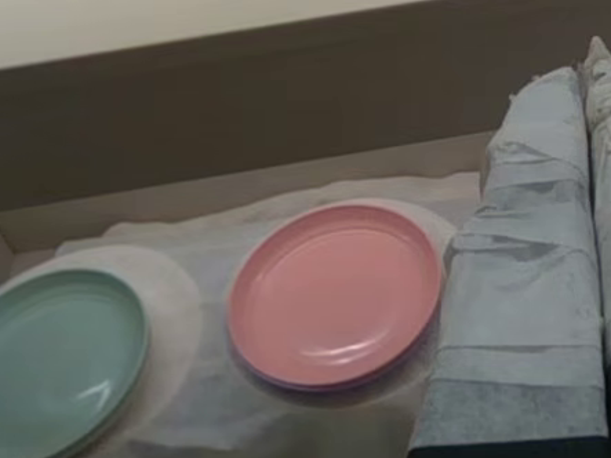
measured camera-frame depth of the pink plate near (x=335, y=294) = 81.8 centimetres
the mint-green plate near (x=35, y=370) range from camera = 85.0 centimetres
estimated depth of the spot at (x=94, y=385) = 82.0 centimetres
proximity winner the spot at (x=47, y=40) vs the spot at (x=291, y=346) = The spot at (x=47, y=40)
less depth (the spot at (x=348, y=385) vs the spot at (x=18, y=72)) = The spot at (x=18, y=72)
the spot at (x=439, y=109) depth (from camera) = 46.4 centimetres
